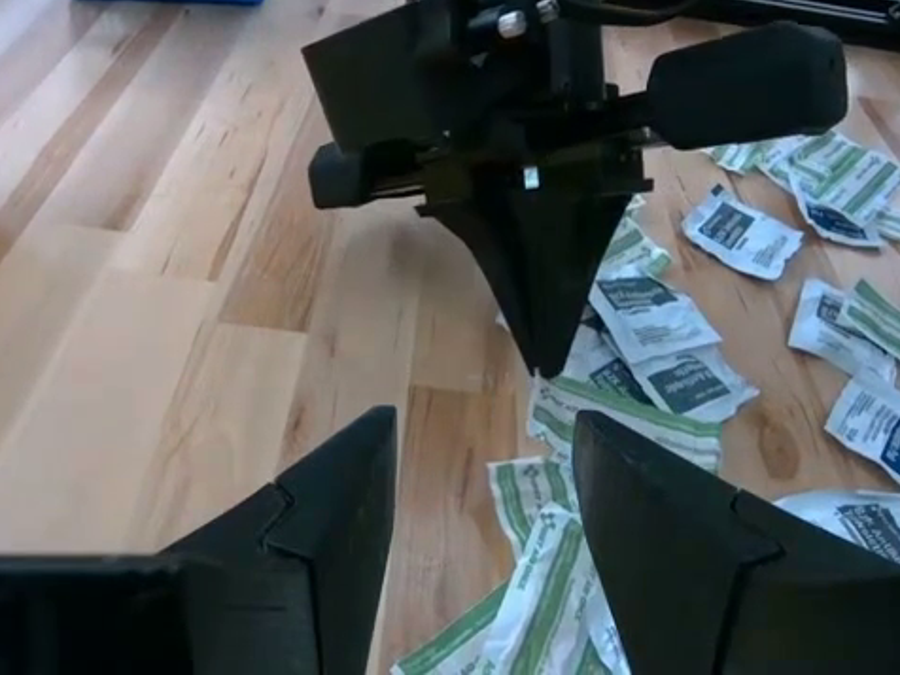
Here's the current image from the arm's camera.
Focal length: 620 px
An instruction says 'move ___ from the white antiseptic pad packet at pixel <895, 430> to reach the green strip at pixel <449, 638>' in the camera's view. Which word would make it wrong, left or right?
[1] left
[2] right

[2]

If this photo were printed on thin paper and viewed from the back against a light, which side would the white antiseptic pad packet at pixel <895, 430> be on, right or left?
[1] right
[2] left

[2]

